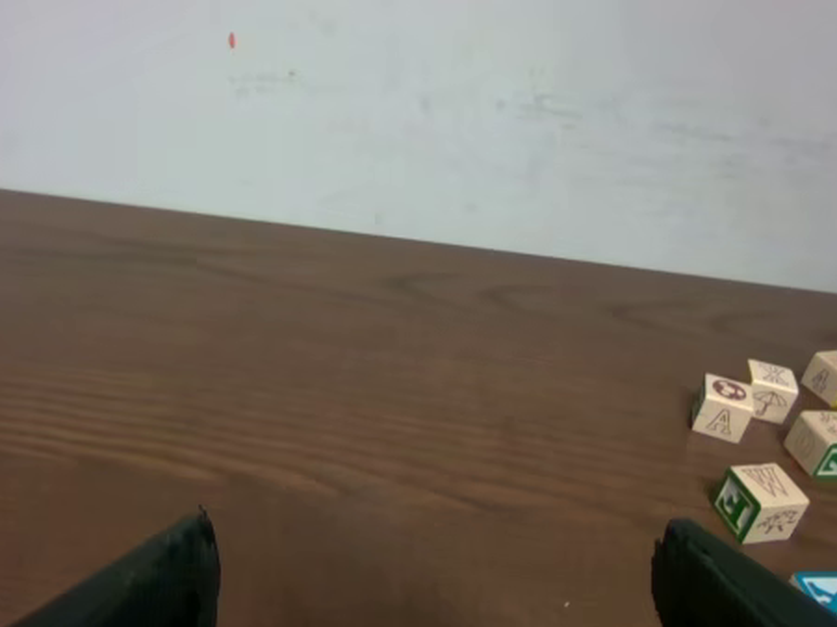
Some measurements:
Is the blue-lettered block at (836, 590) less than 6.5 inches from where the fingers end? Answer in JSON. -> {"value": false}
